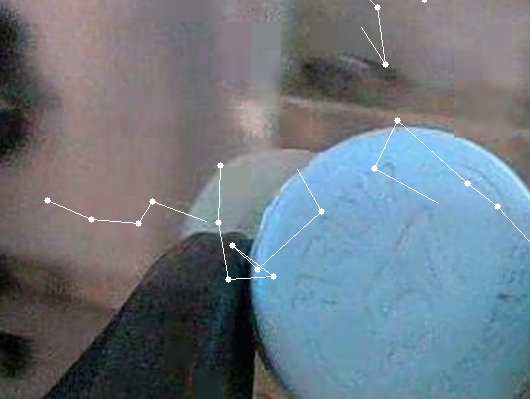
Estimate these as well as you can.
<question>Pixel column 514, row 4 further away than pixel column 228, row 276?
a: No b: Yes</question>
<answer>b: Yes</answer>
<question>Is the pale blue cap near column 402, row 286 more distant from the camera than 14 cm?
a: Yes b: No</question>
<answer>b: No</answer>
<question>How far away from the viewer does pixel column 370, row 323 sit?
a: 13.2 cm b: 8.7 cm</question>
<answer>b: 8.7 cm</answer>
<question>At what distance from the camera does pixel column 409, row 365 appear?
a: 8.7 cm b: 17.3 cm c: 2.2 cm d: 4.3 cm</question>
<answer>a: 8.7 cm</answer>
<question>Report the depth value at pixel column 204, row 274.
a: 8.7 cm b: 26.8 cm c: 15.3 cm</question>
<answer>a: 8.7 cm</answer>
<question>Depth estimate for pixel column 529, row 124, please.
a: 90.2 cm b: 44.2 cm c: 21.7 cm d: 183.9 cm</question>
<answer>a: 90.2 cm</answer>
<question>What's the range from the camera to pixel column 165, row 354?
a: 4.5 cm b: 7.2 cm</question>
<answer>b: 7.2 cm</answer>
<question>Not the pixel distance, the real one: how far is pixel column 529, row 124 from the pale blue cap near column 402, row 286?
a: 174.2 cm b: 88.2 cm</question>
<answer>b: 88.2 cm</answer>
